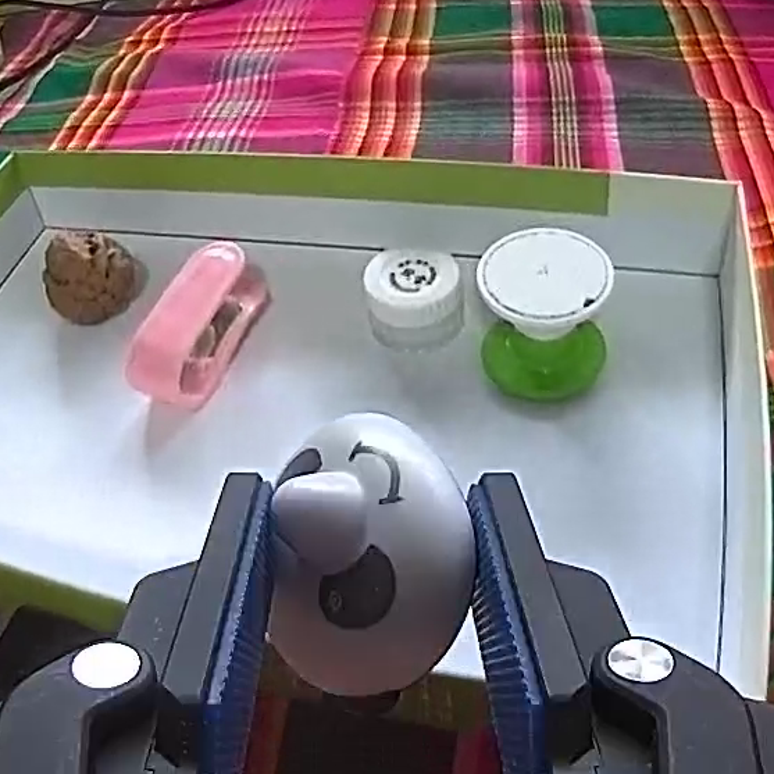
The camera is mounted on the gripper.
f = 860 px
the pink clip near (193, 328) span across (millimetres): 27
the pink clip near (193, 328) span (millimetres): 48
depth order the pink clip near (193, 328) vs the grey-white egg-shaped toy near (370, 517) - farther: pink clip
